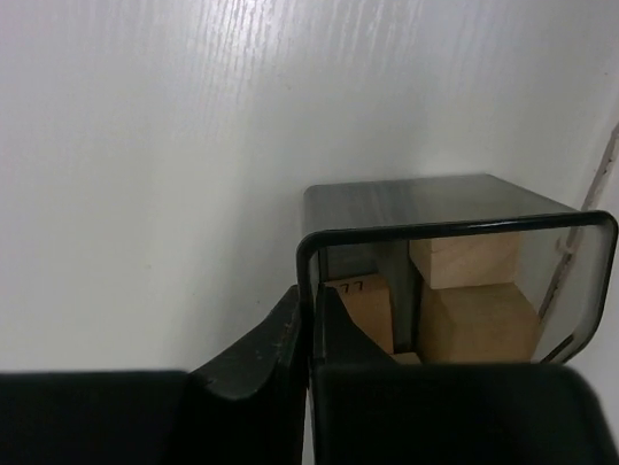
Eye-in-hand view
For this image, determine the depth of point (101, 146). Answer in a sentence. -> It's roughly 158 mm from the lens.
How far apart are point (71, 416) and point (582, 185) in real space, point to point? Answer in a sentence. -> I'd say 186 mm.
Tell me which of point (71, 416) and point (28, 68) is more distant from the lens. Answer in a sentence. -> I'd go with point (28, 68).
Is point (453, 175) nearer than 72 mm to the camera or not? -> no
Can you tell how far point (408, 381) is from the camera? Tell me briefly. -> About 33 mm.
Tell me how far it is between point (101, 146) and point (453, 175). Tell me briefly. -> 125 mm
Distance of point (168, 301) from the lens? Tell me briefly. -> Maybe 177 mm.
